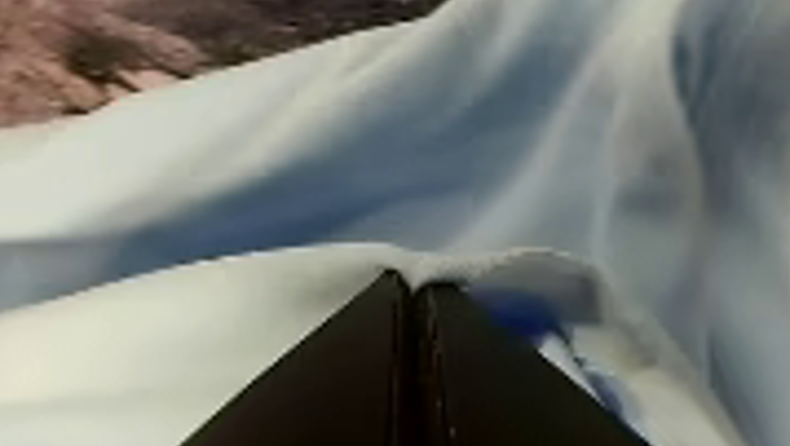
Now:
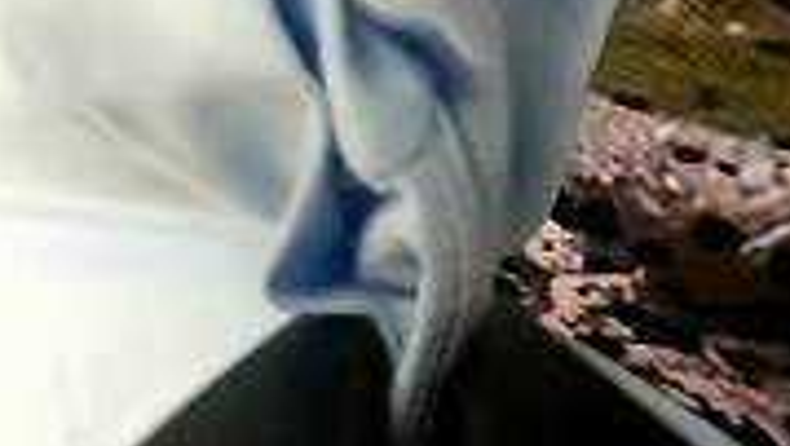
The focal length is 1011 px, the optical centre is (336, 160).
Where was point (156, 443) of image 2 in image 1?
on the gripper
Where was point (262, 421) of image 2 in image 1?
on the gripper
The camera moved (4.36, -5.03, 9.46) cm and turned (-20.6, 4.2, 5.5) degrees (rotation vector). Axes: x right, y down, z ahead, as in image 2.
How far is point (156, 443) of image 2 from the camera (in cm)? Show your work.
Same point in image 1: it moves with the camera, so can't triangulate
Depth ≈ 10.7 cm
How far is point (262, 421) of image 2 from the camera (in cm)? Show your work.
Same point in image 1: it moves with the camera, so can't triangulate
Depth ≈ 11.3 cm
